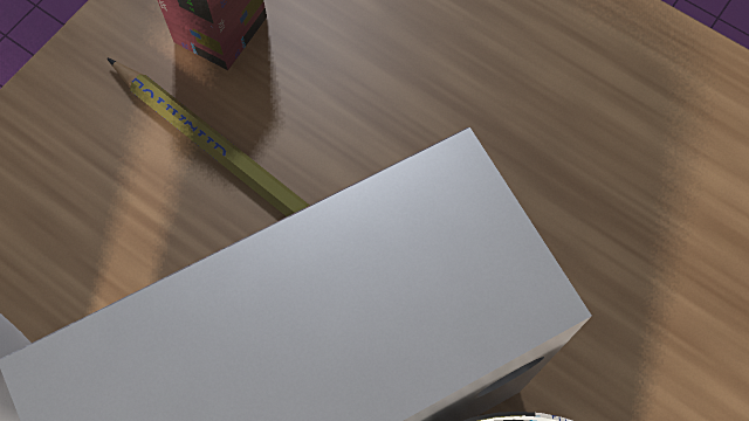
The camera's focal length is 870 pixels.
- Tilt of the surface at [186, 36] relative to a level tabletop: 90 degrees
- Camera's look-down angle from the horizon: 69 degrees
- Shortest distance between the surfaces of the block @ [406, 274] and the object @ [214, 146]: 0.4 inches
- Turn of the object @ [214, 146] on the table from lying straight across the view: 40 degrees
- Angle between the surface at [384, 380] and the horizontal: 0 degrees
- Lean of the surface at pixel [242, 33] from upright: 0 degrees
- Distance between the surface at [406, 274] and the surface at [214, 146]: 5.9 inches
